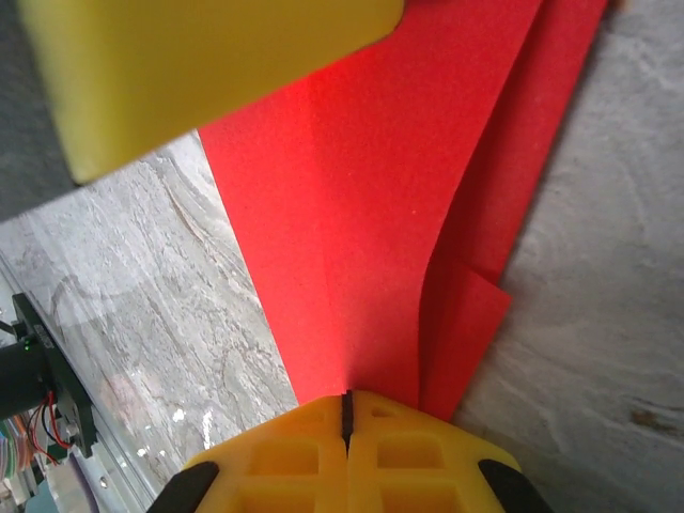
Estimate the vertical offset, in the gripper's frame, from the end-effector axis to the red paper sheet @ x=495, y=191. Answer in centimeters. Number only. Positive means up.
5.5
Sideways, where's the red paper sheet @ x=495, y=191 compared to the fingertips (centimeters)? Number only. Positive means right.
2.1
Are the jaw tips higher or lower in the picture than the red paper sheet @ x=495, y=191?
lower
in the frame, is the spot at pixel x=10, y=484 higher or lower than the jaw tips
lower
